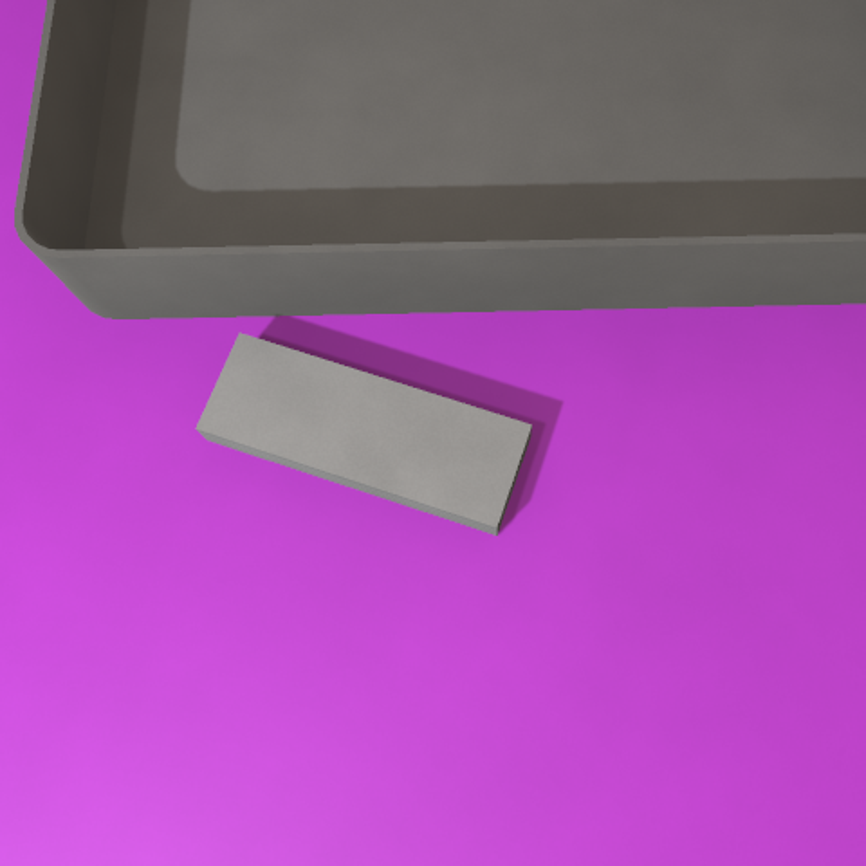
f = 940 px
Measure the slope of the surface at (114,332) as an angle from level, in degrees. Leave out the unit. 0
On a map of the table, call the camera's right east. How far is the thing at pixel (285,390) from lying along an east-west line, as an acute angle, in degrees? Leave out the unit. 20
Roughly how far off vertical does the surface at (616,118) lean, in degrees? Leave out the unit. 90
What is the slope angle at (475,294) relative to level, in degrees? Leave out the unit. 90
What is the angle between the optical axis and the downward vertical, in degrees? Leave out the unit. 18
